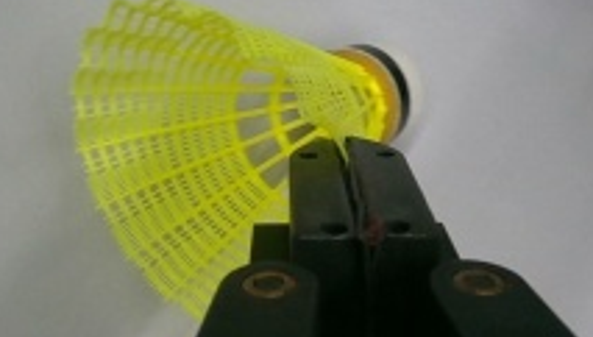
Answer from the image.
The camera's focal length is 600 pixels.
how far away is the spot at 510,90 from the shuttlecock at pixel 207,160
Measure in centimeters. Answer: 9.7 centimetres
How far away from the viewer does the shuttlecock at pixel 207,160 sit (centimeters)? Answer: 14.4 centimetres
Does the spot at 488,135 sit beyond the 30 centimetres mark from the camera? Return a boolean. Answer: false
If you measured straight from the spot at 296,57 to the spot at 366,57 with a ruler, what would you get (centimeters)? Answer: 3.0 centimetres
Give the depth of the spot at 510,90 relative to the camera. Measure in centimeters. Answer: 18.3 centimetres
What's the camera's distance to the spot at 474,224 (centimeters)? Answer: 17.5 centimetres
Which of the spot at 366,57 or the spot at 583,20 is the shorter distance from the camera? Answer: the spot at 366,57
